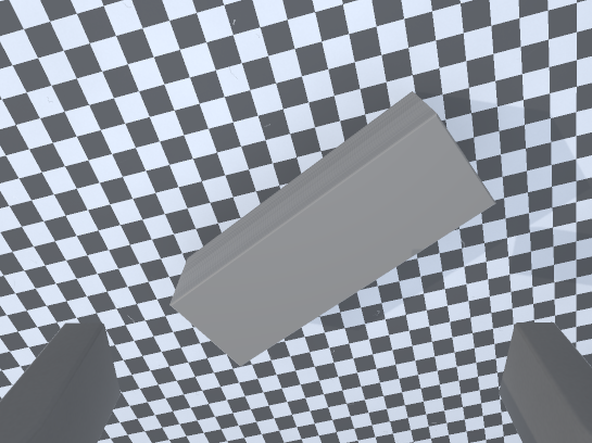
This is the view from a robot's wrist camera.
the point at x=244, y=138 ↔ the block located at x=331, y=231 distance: 5.7cm
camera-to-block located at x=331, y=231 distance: 17.6cm
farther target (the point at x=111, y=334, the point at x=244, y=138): the point at x=111, y=334
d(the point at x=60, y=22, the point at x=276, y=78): 8.3cm
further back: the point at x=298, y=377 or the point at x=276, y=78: the point at x=298, y=377
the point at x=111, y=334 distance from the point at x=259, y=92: 14.8cm
